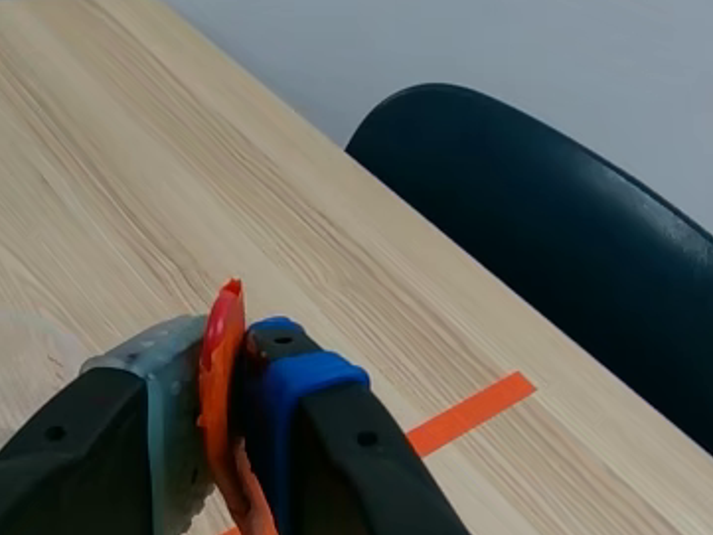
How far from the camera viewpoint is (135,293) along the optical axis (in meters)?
0.526

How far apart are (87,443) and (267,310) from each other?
45.8 centimetres

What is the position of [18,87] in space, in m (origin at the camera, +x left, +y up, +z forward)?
(0.304, 0.162, 0.688)

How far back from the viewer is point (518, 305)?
60.0cm

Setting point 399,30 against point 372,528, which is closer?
point 372,528

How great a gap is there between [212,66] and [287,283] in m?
0.319

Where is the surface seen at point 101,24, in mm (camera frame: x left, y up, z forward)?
(264, 251, 804)

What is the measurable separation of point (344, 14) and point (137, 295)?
0.523 meters

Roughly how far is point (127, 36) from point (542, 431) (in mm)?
572

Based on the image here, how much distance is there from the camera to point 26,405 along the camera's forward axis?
433mm

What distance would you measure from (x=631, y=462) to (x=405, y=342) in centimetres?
16.7

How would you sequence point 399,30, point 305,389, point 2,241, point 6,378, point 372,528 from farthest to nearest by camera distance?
point 399,30 → point 2,241 → point 6,378 → point 305,389 → point 372,528

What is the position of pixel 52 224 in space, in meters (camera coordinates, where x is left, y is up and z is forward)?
(0.225, 0.032, 0.562)

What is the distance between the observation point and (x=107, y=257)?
54.7 cm

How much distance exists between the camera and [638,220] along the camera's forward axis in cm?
60.8

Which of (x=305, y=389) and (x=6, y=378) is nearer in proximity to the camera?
(x=305, y=389)

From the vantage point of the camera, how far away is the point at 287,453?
0.099 metres

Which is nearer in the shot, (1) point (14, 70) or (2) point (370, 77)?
(1) point (14, 70)

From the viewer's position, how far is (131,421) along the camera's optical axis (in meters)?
0.092

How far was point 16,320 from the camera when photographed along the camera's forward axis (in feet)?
1.262

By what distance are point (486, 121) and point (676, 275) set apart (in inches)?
7.94

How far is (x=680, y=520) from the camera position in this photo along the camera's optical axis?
0.476 metres

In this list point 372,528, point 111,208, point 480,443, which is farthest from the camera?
point 111,208
